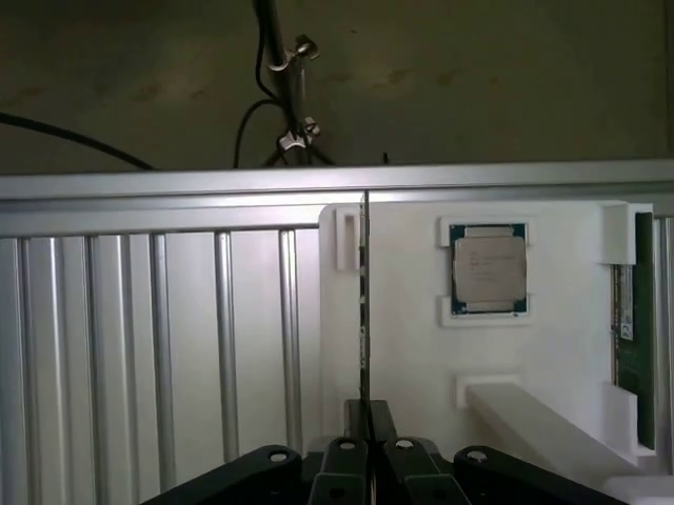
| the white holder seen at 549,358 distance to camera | 254 mm |
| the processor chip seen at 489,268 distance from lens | 239 mm |
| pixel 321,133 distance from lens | 1123 mm |
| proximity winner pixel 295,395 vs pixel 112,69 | Pixel 295,395 |
